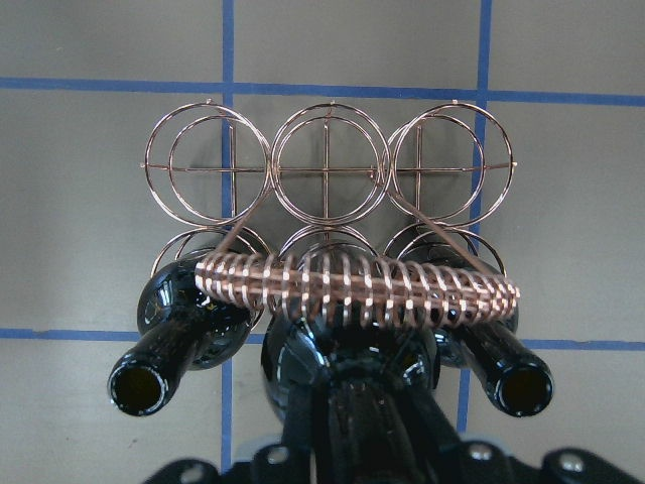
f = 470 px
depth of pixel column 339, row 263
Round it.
6 in
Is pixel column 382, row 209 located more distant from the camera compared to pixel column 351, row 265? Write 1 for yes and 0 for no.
1
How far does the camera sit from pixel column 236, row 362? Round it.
18 in
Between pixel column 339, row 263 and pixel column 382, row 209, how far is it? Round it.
12 in
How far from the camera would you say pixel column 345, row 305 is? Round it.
5 in
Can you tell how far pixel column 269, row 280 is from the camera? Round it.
5 in
